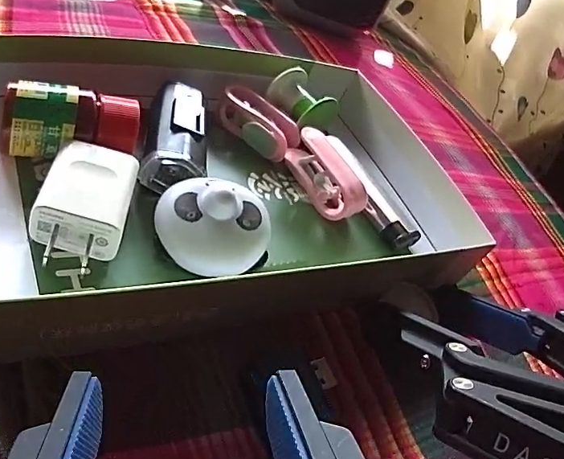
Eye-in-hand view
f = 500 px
Is the spot at pixel [248, 346] nearer to the camera than the spot at pixel [116, 393], or the other way round?
(A) the spot at pixel [116, 393]
(B) the spot at pixel [248, 346]
(A) the spot at pixel [116, 393]
Is the spot at pixel [418, 303] nearer to the camera than the spot at pixel [303, 364], or the other way round?
(A) the spot at pixel [303, 364]
(B) the spot at pixel [418, 303]
(A) the spot at pixel [303, 364]
Is the spot at pixel [507, 261] nearer to the camera than the spot at pixel [282, 159], or the other way round?
(A) the spot at pixel [507, 261]
(B) the spot at pixel [282, 159]
(B) the spot at pixel [282, 159]
distance camera the spot at pixel [235, 458]
(A) 7.3 cm
(B) 29.1 cm
(C) 14.5 cm
(C) 14.5 cm
Q: distance between the spot at pixel [235, 458] and the spot at pixel [303, 364]?
(A) 4.4 cm
(B) 2.1 cm
(A) 4.4 cm
